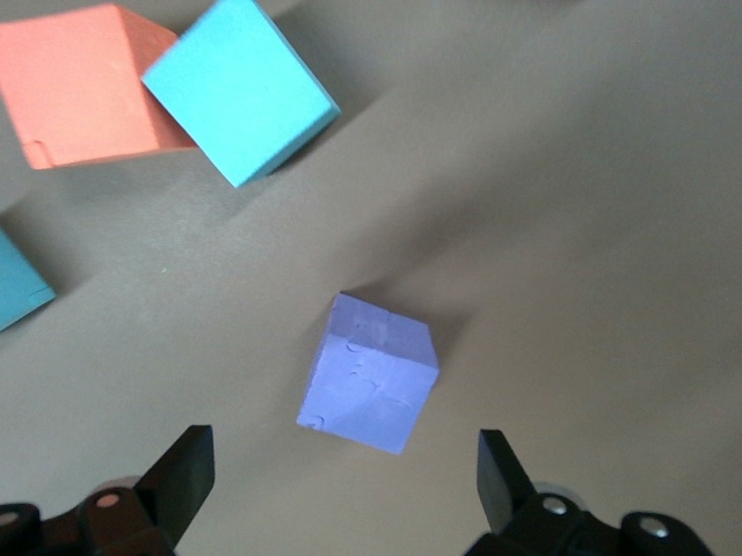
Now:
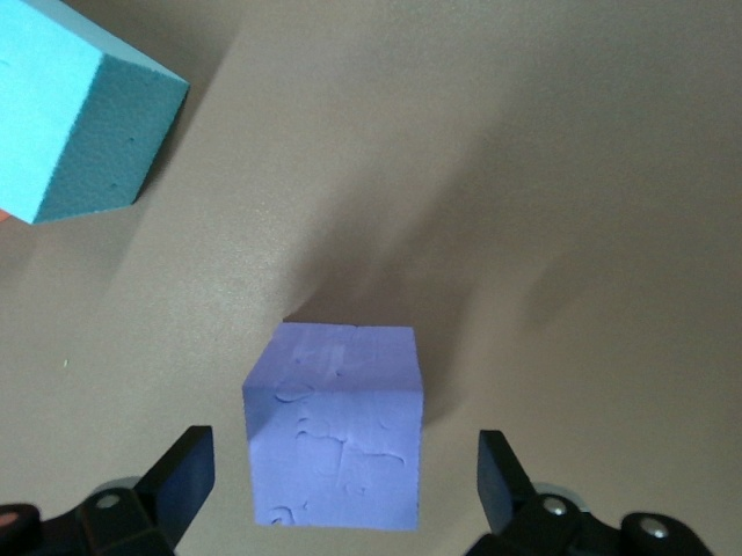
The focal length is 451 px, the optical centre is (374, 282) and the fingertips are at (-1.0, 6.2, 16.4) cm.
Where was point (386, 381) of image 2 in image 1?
[416, 357]
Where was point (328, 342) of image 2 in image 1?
[374, 318]
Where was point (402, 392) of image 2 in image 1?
[427, 366]
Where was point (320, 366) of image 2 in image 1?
[373, 334]
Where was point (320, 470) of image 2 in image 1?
[355, 400]
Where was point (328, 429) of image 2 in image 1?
[371, 375]
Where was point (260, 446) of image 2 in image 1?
[322, 374]
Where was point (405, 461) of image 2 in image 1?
[410, 409]
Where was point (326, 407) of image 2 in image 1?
[376, 361]
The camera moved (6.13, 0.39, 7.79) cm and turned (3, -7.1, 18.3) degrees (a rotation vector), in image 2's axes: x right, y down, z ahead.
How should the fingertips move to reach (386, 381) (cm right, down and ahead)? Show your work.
In image 1: (416, 357)
Lens distortion: small
Without the rotation = (416, 357) rotated by (-3, 7.1, -18.3) degrees = (499, 356)
Disparity in x = 499 - 386 = 113 px
Pixels from centre = 499 - 374 = 125 px
Depth = (focal length * move right - pixels from centre * move ahead) / disparity = (451 * 6.13 - 125 * 7.79) / 113 = (2764.63 - 973.75) / 113 = 1790.88 / 113 = 15.8 cm
Right of the camera = (x - centre x) * depth / focal length = (386 - 374) * 15.8 / 451 = 0.4 cm
Down from the camera = (y - centre y) * depth / focal length = (381 - 282) * 15.8 / 451 = 3.5 cm
From the fingertips = (right, down, depth) - fingertips = (0.4, 3.5, 15.8) - (-1.0, 6.2, 16.4) = (1.4, -2.7, -0.6) cm
Is that point where the fingertips would close? no
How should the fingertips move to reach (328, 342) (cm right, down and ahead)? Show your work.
In image 1: (374, 318)
Lens distortion: small
Without the rotation = (374, 318) rotated by (-3, 7.1, -18.3) degrees = (445, 331)
Disparity in x = 445 - 328 = 117 px
Pixels from centre = 445 - 374 = 71 px
Depth = (focal length * move right - pixels from centre * move ahead) / disparity = (451 * 6.13 - 71 * 7.79) / 117 = (2764.63 - 553.09) / 117 = 2211.54 / 117 = 18.9 cm
Right of the camera = (x - centre x) * depth / focal length = (328 - 374) * 18.9 / 451 = -1.9 cm
Down from the camera = (y - centre y) * depth / focal length = (342 - 282) * 18.9 / 451 = 2.5 cm
From the fingertips = (right, down, depth) - fingertips = (-1.9, 2.5, 18.9) - (-1.0, 6.2, 16.4) = (-0.9, -3.7, 2.5) cm
Is that point where the fingertips would close? no
